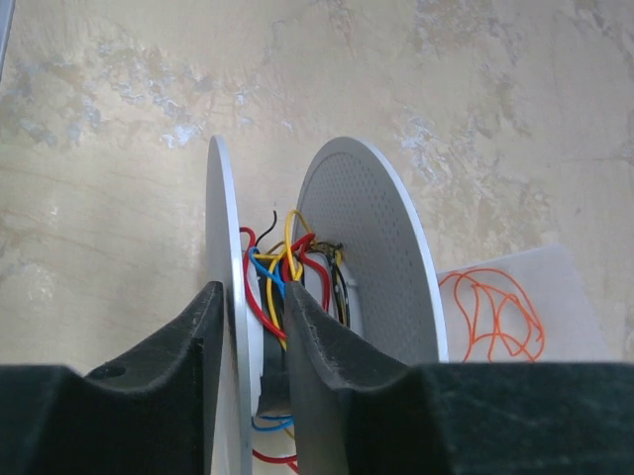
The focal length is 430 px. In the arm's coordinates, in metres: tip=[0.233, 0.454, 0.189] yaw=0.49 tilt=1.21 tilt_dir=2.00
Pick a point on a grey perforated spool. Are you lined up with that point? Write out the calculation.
Grey perforated spool: pixel (356, 205)
Spot straight below the gripper: (218, 336)
Gap right in the picture ~ 0.048 m
Gap up in the picture ~ 0.043 m
Picture right, in the arm's axes = (cos(yaw), sin(yaw)) = (cos(0.49), sin(0.49)) = (0.882, 0.471)
Picture up, in the arm's axes = (-sin(yaw), cos(yaw)) = (-0.471, 0.882)
Move = gap right * picture right + gap up * picture up = 0.048 * (0.882, 0.471) + 0.043 * (-0.471, 0.882) = (0.022, 0.061) m
Goal = tip + move = (0.233, 0.454) + (0.022, 0.061) = (0.255, 0.515) m
Length of the move = sqrt(0.022**2 + 0.061**2) = 0.065 m
Lined up (within 0.02 m)? 0.065 >= 0.02, so no
